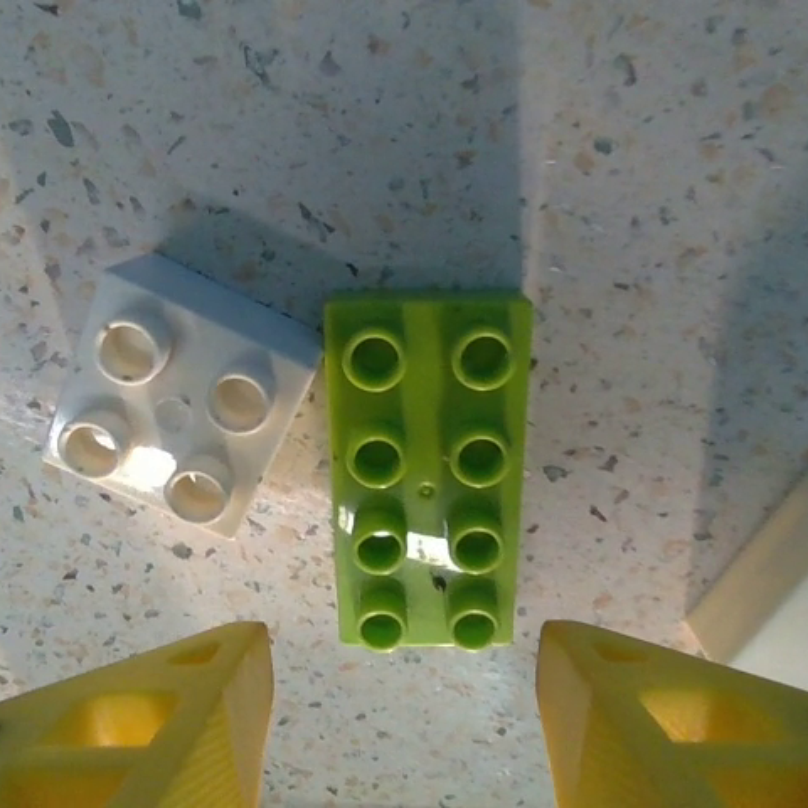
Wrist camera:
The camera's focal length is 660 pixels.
### In the picture, would the white lego at <184, 416> be moved right or left to get to the lime green lego at <428, 468>?
A: left B: right
B

### Avoiding the white lego at <184, 416>: gripper up or down in frame?
A: up B: down
B

### which way vertically in the image should the gripper go to back away from the lime green lego at <428, 468>, down or up?
A: down B: up
A

